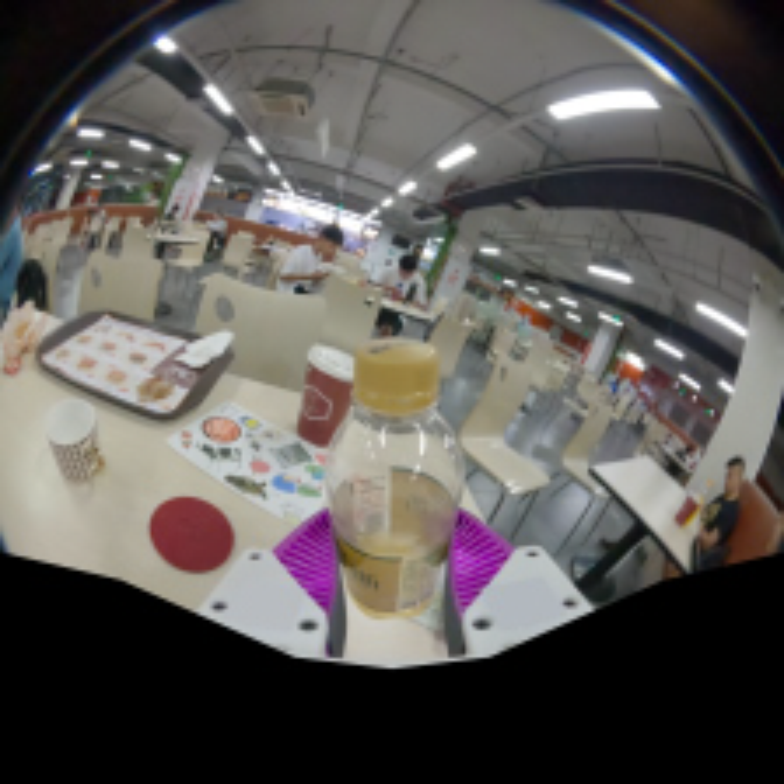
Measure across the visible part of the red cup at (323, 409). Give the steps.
Actual span ≈ 14.0 cm
Opposite edges: (318, 446), (333, 349)
Apparent span = √((333 - 318)² + (446 - 349)²) = 98 px
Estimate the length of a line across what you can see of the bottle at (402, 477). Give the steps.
Actual span ≈ 4.7 cm
Opposite edges: (327, 477), (463, 477)
Apparent span = 463 - 327 = 136 px
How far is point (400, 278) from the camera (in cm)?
271.1
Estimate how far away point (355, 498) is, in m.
0.096
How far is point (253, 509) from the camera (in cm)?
28.5
